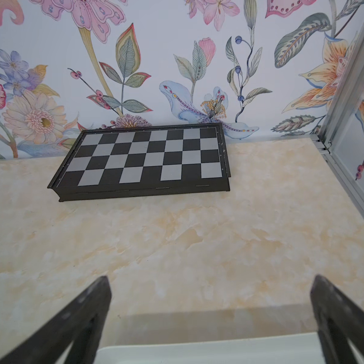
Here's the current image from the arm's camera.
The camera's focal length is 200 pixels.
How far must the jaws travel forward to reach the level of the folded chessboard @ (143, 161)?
Roughly 11.7 inches ahead of the tips.
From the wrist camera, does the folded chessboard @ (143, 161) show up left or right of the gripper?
Confirmed: left.
